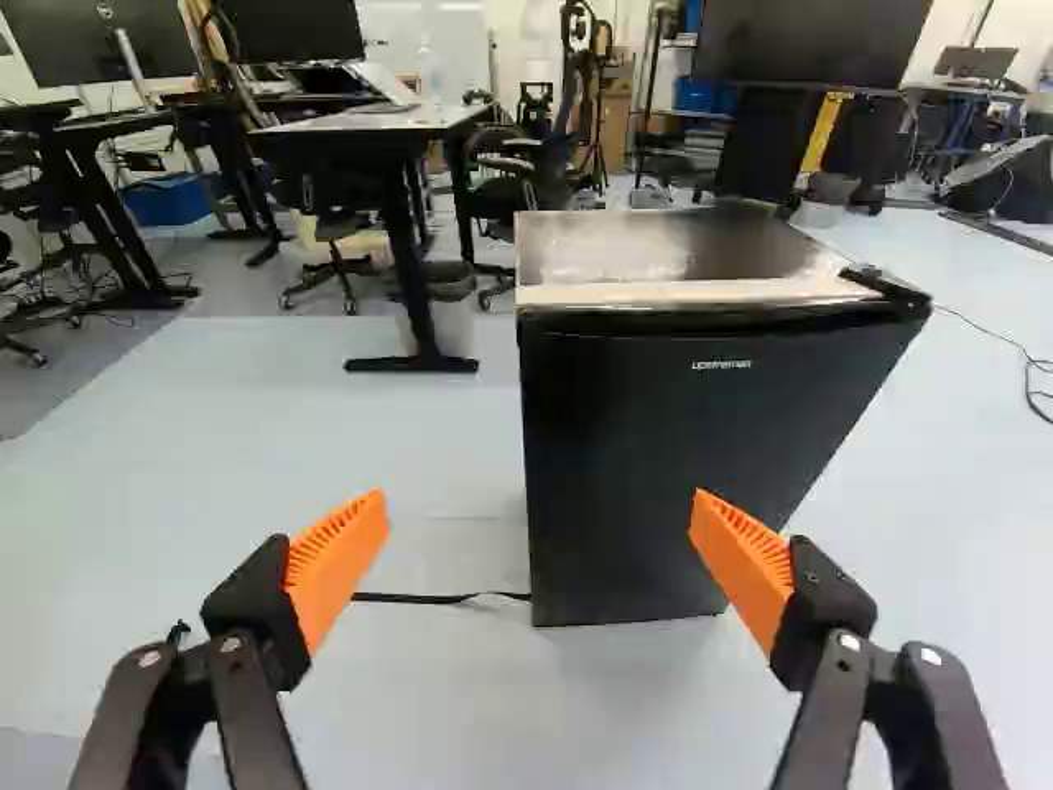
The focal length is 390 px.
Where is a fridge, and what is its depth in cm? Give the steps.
Position in the image: (683, 445)
Edge pixels: (522, 418), (870, 400)
Apparent span = sqrt((870 - 522)^2 + (418 - 400)^2) = 348 px
Physical span: about 45.4 cm
Distance from the camera = focal length * physical span / apparent span = 390 * 45.4 / 348 = 50.9 cm
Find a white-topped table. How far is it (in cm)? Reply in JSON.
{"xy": [369, 124], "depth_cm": 91.4}
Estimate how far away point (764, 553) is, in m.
0.135
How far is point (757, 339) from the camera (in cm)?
43.2
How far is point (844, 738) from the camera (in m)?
0.081
